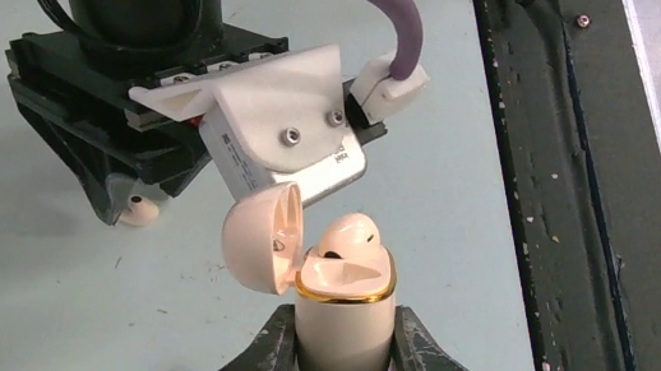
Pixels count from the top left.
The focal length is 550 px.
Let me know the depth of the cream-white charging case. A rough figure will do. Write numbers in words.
One hundred fourteen millimetres
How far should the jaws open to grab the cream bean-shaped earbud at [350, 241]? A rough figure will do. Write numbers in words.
Thirteen millimetres
